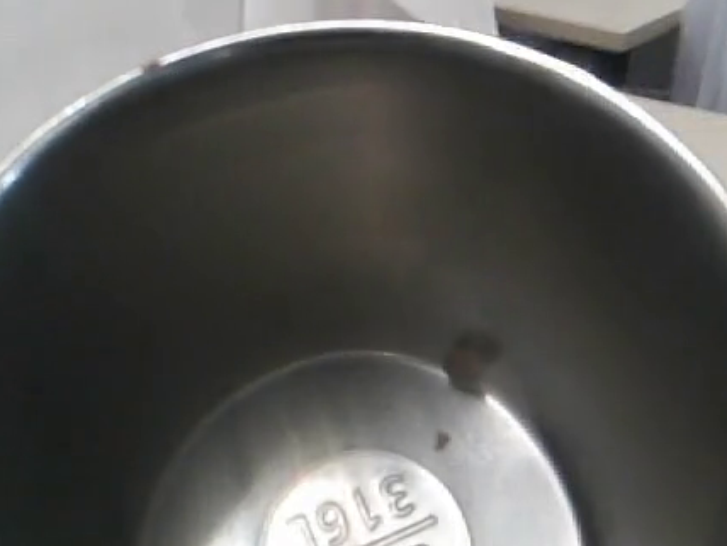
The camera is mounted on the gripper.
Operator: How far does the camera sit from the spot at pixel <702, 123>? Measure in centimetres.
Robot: About 66.3 centimetres.
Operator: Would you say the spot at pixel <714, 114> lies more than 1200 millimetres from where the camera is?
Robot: No.
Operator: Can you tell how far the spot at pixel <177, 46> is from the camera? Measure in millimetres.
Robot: 562 millimetres from the camera.
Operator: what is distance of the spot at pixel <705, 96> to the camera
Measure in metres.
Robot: 0.821 metres.
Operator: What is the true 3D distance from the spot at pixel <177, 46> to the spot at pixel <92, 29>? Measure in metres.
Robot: Around 0.079 metres, point to point.
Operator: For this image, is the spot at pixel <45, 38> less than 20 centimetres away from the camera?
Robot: No.
